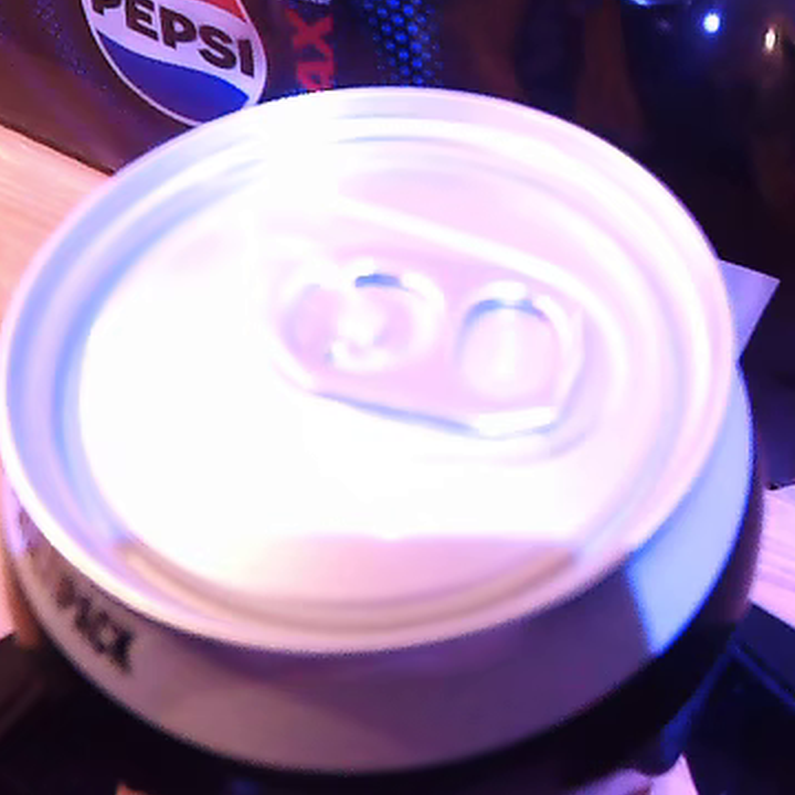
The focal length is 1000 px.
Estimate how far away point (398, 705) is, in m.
0.070
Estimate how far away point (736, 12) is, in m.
0.189
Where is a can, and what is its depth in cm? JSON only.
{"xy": [380, 502], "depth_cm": 7.6}
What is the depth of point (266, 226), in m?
0.097
